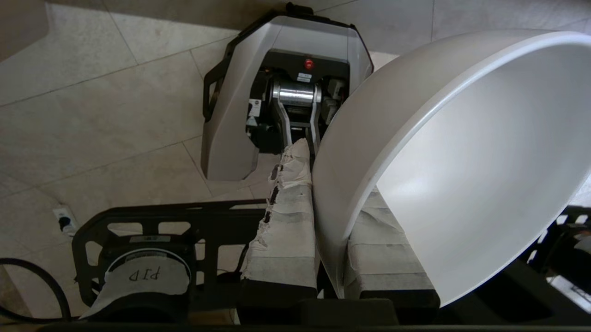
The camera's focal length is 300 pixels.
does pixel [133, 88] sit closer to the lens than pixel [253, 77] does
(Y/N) N
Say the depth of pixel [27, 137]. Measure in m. 1.098 m
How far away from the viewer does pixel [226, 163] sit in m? 1.047 m
